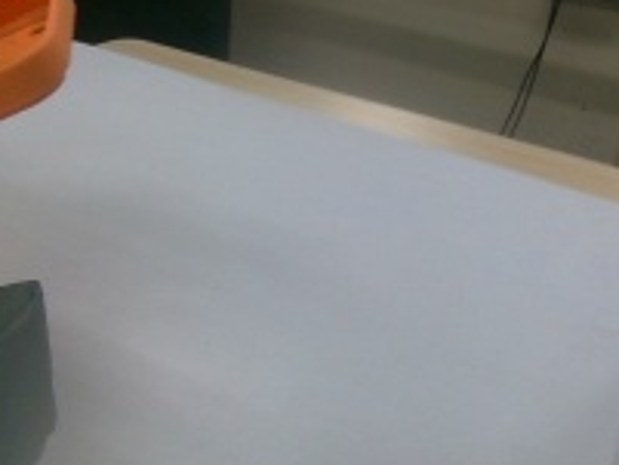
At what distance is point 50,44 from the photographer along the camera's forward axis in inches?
7.44

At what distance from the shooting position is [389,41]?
5.177 ft

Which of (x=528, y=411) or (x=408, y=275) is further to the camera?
(x=408, y=275)

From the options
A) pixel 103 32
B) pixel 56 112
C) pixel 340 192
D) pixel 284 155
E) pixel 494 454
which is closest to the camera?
pixel 494 454

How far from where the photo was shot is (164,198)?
0.376 m

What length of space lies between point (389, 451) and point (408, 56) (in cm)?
144.0

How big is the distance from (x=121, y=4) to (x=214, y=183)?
1253mm

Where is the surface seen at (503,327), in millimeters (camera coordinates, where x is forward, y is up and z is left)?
(292, -42, -85)

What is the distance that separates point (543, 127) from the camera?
4.935ft

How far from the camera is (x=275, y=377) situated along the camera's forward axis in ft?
0.853

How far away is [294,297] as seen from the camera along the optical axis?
11.97 inches

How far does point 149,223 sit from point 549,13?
1266 millimetres

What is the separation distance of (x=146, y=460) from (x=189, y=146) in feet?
0.828

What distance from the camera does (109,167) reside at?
0.407 m

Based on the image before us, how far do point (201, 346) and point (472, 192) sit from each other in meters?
0.201

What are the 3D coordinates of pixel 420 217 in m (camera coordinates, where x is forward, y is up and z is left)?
(0.372, 0.008, -0.062)

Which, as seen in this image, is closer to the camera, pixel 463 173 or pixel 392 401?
pixel 392 401

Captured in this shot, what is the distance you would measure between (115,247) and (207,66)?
0.353 meters

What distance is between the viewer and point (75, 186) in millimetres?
385

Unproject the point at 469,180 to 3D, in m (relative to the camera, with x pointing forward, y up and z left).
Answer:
(0.410, 0.032, -0.098)

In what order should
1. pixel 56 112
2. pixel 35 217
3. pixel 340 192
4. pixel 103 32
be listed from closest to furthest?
pixel 35 217 → pixel 340 192 → pixel 56 112 → pixel 103 32

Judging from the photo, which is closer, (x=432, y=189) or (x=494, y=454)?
(x=494, y=454)

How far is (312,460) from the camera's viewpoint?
22.7cm
